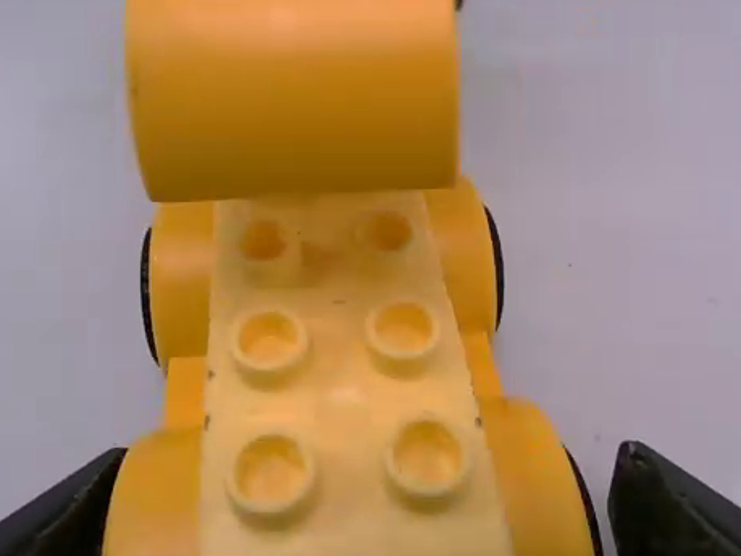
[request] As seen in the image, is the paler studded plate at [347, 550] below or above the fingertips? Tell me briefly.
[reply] The paler studded plate at [347, 550] appears below the fingertips in the image.
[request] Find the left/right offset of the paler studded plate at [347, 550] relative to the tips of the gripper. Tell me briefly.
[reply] Something like 0.1 inches to the left.
